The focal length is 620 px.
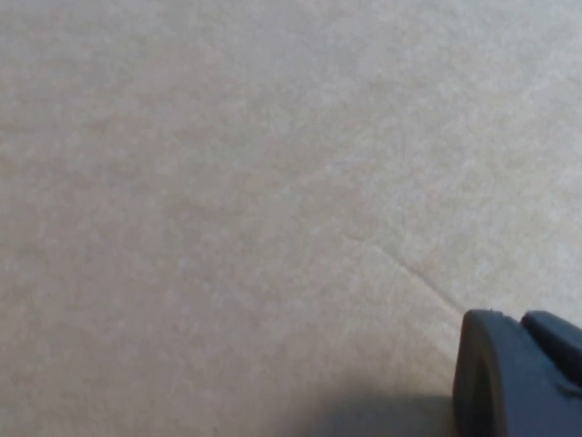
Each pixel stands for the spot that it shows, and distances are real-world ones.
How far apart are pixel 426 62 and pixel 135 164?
94 mm

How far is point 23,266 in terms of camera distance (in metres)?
0.14

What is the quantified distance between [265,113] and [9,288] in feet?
0.27

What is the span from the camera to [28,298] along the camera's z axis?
5.28 inches

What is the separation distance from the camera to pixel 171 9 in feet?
0.66

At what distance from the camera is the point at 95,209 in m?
0.15

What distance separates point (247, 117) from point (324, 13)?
5.5 cm

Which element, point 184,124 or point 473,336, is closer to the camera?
point 473,336

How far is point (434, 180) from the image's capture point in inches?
6.38

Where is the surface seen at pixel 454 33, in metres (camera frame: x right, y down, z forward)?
(0.052, -0.059, 0.202)

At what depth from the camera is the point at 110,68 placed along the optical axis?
0.18m

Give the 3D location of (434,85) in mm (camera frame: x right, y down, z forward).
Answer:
(42, -39, 186)

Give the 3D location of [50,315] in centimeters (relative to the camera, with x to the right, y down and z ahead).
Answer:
(-5.2, 2.1, 13.2)

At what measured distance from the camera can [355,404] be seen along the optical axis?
124 millimetres

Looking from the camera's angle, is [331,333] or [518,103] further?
[518,103]

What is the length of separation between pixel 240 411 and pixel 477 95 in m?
0.12

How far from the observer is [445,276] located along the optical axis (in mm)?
144

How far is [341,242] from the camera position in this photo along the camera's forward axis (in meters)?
0.15

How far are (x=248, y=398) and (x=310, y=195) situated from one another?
0.179ft

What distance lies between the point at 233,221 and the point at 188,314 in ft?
0.09
